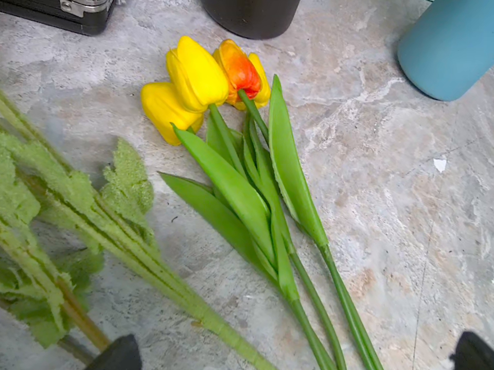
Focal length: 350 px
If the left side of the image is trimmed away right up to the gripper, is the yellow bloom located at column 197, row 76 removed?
Yes
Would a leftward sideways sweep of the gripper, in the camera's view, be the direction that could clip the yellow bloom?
Yes
